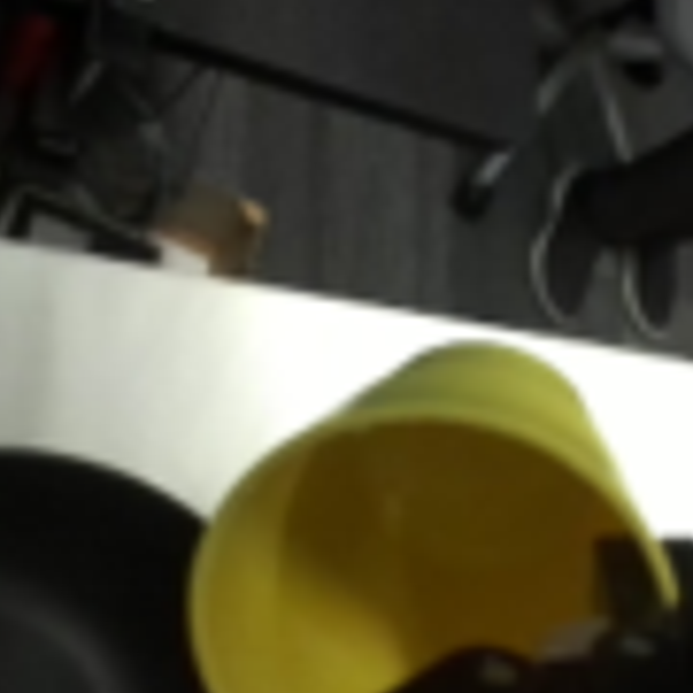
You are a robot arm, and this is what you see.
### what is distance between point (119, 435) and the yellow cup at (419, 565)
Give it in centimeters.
Measured in 3D, the distance from point (119, 435) to the yellow cup at (419, 565) is 16.3 centimetres.

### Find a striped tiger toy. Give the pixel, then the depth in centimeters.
No striped tiger toy in view, so I can't say.

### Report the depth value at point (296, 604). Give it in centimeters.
From the viewpoint of this photo, point (296, 604) is 17.8 centimetres away.

